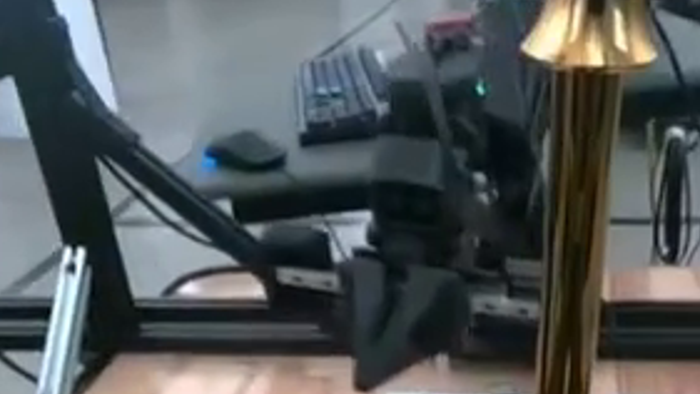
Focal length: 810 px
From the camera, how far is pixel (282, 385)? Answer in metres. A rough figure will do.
roughly 0.69 metres

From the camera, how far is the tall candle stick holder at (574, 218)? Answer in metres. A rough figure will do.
roughly 0.08 metres

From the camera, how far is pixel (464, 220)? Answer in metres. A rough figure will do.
roughly 0.47 metres

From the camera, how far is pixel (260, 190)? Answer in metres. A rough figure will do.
roughly 0.99 metres

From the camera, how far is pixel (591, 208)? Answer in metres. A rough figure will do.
roughly 0.08 metres

